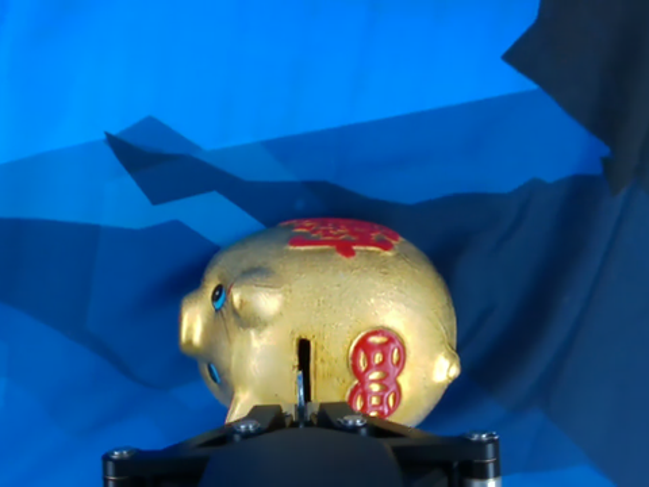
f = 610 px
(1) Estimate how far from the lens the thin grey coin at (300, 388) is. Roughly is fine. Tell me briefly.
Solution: Looks like 28 centimeters.
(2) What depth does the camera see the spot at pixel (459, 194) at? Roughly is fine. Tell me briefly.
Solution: Around 39 centimeters.
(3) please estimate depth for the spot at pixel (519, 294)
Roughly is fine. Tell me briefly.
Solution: Roughly 40 centimeters.
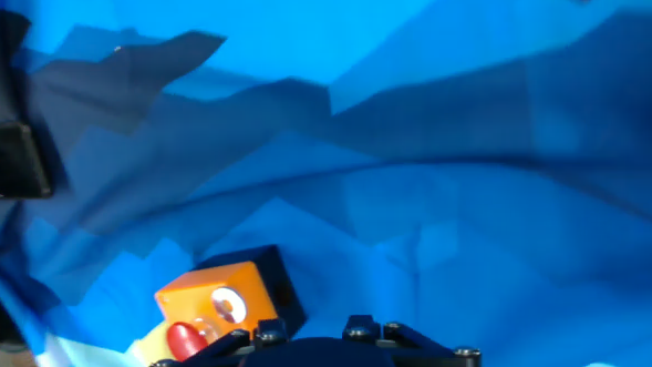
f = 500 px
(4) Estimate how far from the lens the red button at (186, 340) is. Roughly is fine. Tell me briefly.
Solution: Looks like 34 centimeters.
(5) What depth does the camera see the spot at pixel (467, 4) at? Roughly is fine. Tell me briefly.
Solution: Around 26 centimeters.
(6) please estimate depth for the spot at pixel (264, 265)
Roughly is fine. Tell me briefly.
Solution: Roughly 37 centimeters.
